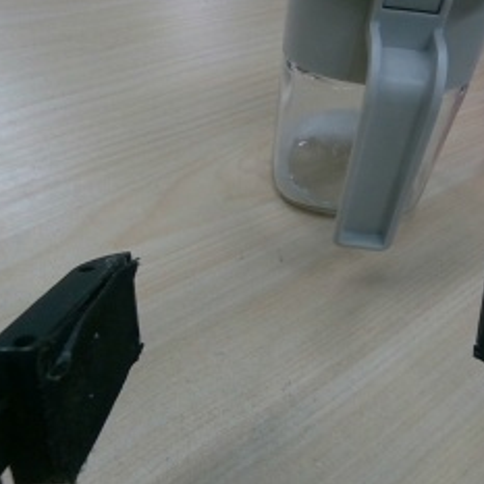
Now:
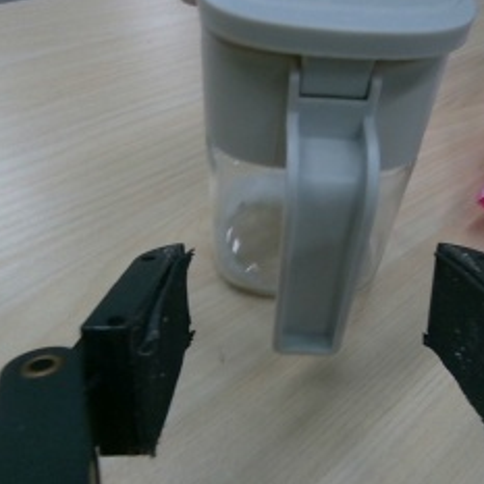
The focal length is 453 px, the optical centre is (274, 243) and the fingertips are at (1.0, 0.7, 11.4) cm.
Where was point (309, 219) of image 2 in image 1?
[382, 117]
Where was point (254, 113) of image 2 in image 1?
[334, 27]
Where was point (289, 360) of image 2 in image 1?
[341, 264]
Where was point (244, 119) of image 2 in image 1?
[324, 33]
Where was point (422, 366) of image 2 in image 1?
[459, 278]
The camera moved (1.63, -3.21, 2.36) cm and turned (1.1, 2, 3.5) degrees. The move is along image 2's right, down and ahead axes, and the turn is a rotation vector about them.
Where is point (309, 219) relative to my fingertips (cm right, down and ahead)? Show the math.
Match in image 1: (382, 117)
Lens distortion: small
Without the rotation = (382, 117) rotated by (-1.1, -2, -3.5) degrees = (357, 121)
Parallax in y = 121 - 219 = -98 px
Pixels from centre = 121 - 243 = -122 px
Depth = (focal length * move down - pixels from centre * move ahead) / parallax = (453 * (-3.21) - (-122) * 2.36) / (-98) = (-1454.13 - (-287.92)) / (-98) = -1166.21 / (-98) = 11.9 cm
Right of the camera = (x - centre x) * depth / focal length = (309 - 274) * 11.9 / 453 = 0.9 cm
Down from the camera = (y - centre y) * depth / focal length = (219 - 243) * 11.9 / 453 = -0.6 cm
From the fingertips = (right, down, depth) - fingertips = (0.9, -0.6, 11.9) - (1.0, 0.7, 11.4) = (-0.1, -1.3, 0.5) cm
Is that point where the fingertips would close? maybe
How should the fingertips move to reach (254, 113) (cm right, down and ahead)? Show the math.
Match in image 1: (334, 27)
Lens distortion: small
Without the rotation = (334, 27) rotated by (-1.1, -2, -3.5) degrees = (305, 36)
Parallax in y = 36 - 113 = -77 px
Pixels from centre = 36 - 243 = -207 px
Depth = (focal length * move down - pixels from centre * move ahead) / parallax = (453 * (-3.21) - (-207) * 2.36) / (-77) = (-1454.13 - (-488.52)) / (-77) = -965.61 / (-77) = 12.5 cm
Right of the camera = (x - centre x) * depth / focal length = (254 - 274) * 12.5 / 453 = -0.6 cm
Down from the camera = (y - centre y) * depth / focal length = (113 - 243) * 12.5 / 453 = -3.6 cm
From the fingertips = (right, down, depth) - fingertips = (-0.6, -3.6, 12.5) - (1.0, 0.7, 11.4) = (-1.6, -4.3, 1.1) cm
Is that point where the fingertips would close? no
